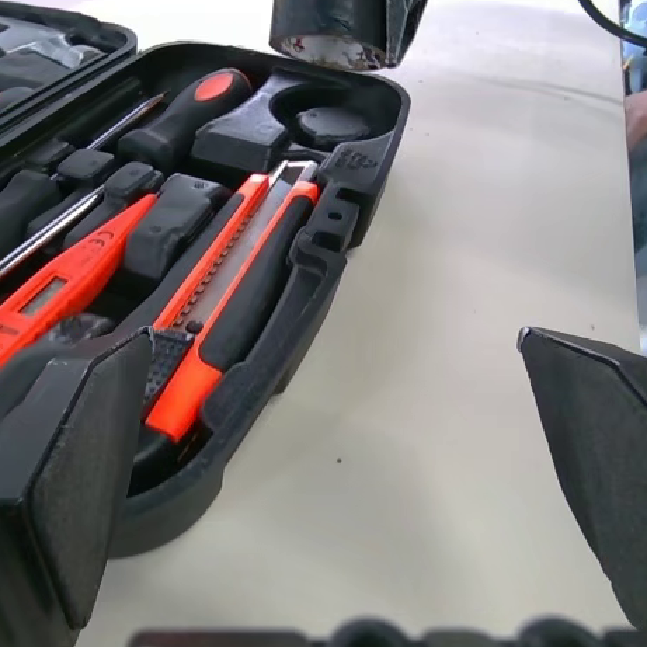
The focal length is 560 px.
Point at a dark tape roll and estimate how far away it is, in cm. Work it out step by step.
Location: (327, 24)
Edge pixels: (273, 20), (383, 28)
Span in the image = √((383 − 273)² + (28 − 20)²) = 110 px
True span ≈ 4.6 cm
Distance = focal length × true span / span in the image = 560 × 4.6 / 110 = 23.4 cm
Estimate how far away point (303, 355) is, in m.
0.173
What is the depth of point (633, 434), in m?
0.070
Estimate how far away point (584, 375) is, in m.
0.082
